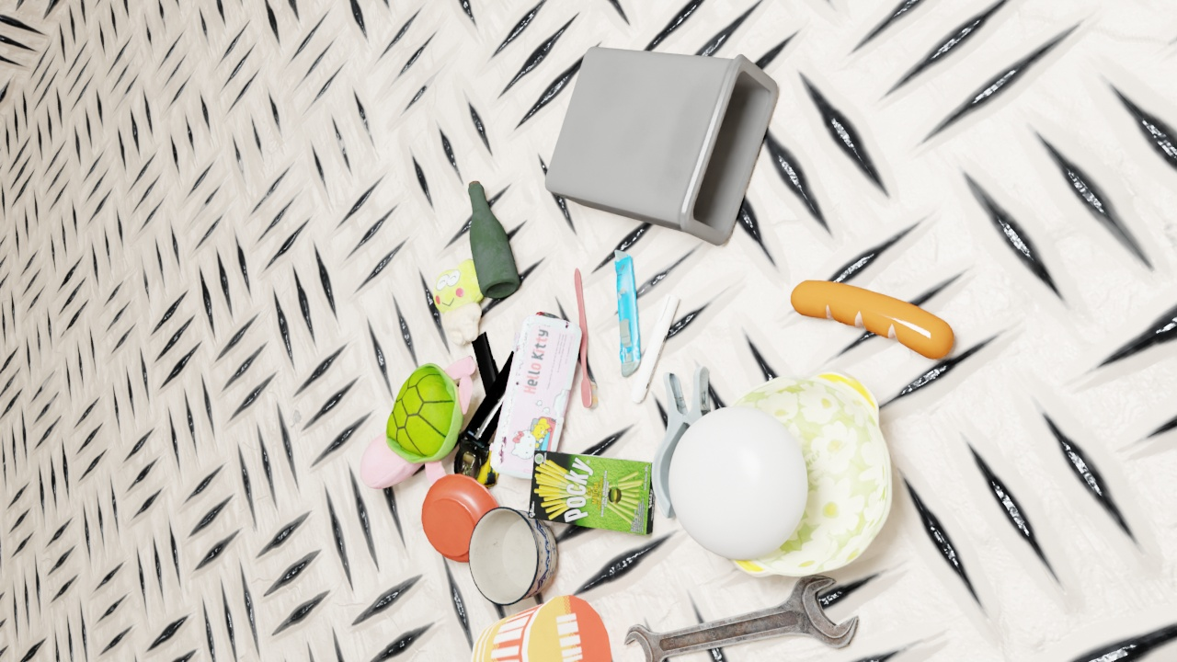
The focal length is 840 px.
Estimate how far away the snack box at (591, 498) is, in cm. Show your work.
Edge pixels: (530, 485), (652, 499)
Physical size parallel to the image plane ≈ 14.3 cm
Size in the image = √((652 - 530)² + (499 - 485)²) = 123 px
Distance = focal length · physical size / size in the image = 840 · 14.3 / 123 = 97.7 cm
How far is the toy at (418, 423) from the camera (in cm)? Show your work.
Edge pixels: (430, 363), (385, 488)
Physical size parallel to the image plane ≈ 18.3 cm
Size in the image = √((430 - 385)² + (488 - 363)²) = 133 px
Distance = focal length · physical size / size in the image = 840 · 18.3 / 133 = 115.6 cm
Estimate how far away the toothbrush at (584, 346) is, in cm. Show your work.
Edge pixels: (574, 270), (592, 408)
Physical size parallel to the image plane ≈ 17.3 cm
Size in the image = √((592 - 574)² + (408 - 270)²) = 139 px
Distance = focal length · physical size / size in the image = 840 · 17.3 / 139 = 104.5 cm
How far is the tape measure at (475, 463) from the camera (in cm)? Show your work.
Edge pixels: (480, 441), (480, 483)
Physical size parallel to the image plane ≈ 5.6 cm
Size in the image = 483 - 441 = 42 px
Distance = focal length · physical size / size in the image = 840 · 5.6 / 42 = 112.0 cm
